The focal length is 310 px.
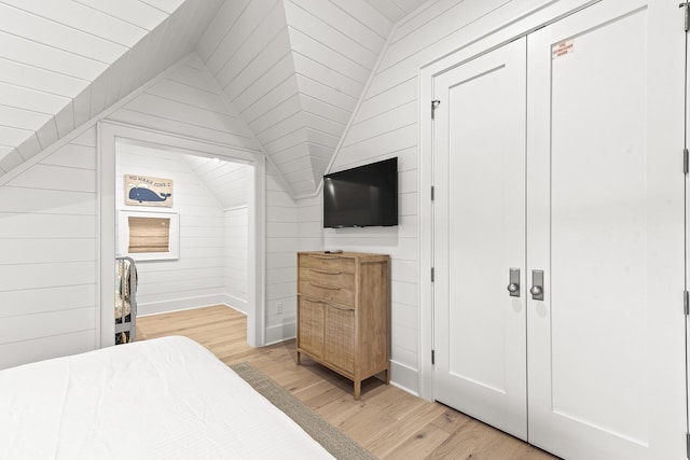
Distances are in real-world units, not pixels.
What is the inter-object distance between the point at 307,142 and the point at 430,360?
6.76ft

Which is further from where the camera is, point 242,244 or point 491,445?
point 242,244

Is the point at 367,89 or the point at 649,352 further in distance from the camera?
the point at 367,89

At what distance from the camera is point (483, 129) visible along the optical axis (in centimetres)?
194

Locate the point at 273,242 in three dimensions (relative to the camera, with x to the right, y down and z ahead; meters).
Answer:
(-0.79, 0.14, 3.40)

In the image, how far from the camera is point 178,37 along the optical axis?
224 centimetres

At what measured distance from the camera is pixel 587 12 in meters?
1.56

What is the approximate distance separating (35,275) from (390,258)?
2.60 metres

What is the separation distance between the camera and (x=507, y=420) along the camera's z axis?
183 cm

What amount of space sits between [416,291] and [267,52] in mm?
2128

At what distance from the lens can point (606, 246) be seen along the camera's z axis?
4.95 ft

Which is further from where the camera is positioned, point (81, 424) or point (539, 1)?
point (539, 1)

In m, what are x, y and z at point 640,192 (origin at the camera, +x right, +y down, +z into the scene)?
(1.35, -0.17, 1.41)

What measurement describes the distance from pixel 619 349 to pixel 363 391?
160 centimetres

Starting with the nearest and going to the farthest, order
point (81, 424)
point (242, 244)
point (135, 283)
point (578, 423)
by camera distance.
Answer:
point (81, 424) → point (578, 423) → point (135, 283) → point (242, 244)

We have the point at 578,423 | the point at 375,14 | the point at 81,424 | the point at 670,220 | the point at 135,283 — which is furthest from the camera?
the point at 135,283

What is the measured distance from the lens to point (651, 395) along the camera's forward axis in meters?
1.38

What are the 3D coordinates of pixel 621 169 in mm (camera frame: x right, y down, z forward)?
(1309, -286, 1464)

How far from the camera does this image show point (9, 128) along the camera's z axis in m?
1.62

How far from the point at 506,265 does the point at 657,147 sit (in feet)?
2.83

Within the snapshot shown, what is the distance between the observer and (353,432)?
1.84 m

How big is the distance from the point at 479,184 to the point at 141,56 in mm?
2291

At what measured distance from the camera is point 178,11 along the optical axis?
1761mm
